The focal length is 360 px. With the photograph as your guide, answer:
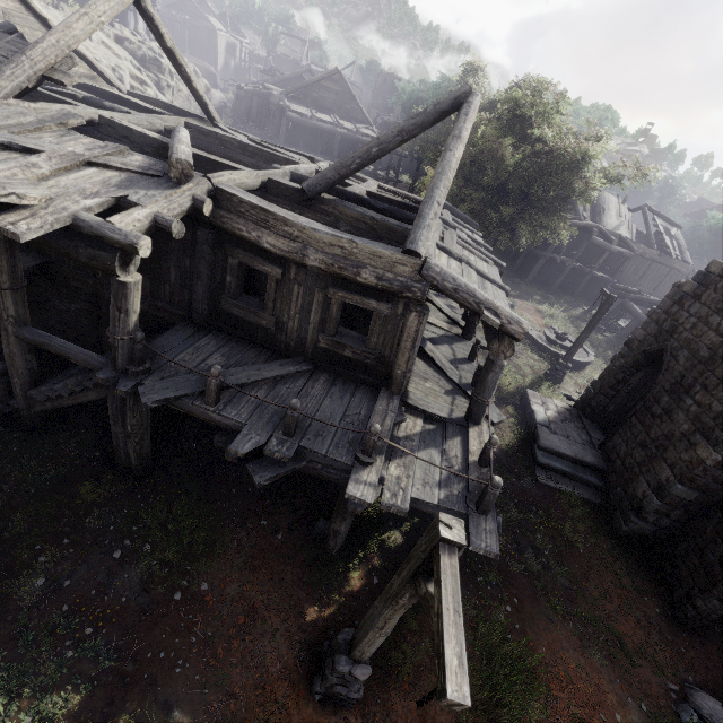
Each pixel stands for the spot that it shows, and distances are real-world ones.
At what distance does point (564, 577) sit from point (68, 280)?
14.7 m

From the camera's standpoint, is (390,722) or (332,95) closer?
(390,722)

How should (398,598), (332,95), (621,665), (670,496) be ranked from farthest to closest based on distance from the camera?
(332,95) > (670,496) > (621,665) > (398,598)

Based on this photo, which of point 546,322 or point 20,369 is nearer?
point 20,369

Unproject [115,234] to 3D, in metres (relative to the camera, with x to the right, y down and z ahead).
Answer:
(-3.62, -1.87, 5.32)

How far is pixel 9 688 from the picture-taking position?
509 cm

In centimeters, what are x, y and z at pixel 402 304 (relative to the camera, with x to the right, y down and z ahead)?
(84, -116, 736)

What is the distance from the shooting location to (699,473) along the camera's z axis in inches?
371

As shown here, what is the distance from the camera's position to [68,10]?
22.4 metres

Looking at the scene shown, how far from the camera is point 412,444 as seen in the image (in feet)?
24.8

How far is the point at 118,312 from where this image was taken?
20.0 ft

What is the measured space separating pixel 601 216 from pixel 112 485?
3853cm

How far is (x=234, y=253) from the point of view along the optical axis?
760 cm

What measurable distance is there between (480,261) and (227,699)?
35.8 ft

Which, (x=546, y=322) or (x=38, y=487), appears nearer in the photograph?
(x=38, y=487)

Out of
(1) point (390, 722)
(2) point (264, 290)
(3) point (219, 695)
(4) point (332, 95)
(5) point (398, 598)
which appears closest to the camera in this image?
(5) point (398, 598)

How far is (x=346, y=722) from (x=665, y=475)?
10109 millimetres

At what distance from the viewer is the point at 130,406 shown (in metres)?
6.95

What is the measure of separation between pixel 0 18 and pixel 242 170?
9.40m

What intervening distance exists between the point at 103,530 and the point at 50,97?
1078 cm

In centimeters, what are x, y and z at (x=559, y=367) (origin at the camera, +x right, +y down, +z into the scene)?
(952, 30, 1736)

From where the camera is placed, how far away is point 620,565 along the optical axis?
34.0ft

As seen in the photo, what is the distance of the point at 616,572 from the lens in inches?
400
